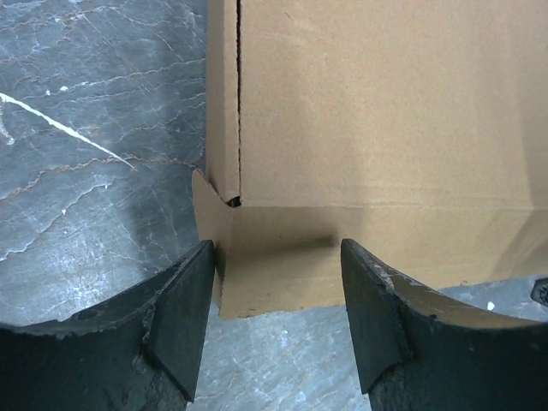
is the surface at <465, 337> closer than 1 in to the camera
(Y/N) N
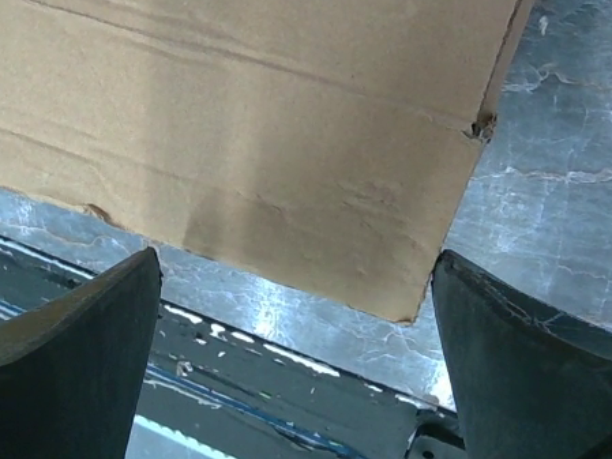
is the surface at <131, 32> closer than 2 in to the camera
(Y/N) N
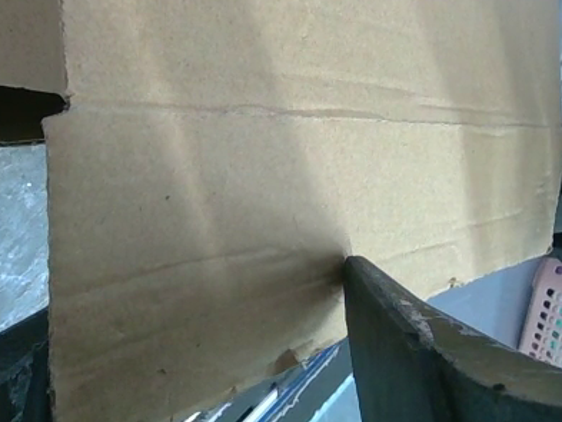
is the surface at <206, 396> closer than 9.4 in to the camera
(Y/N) Y
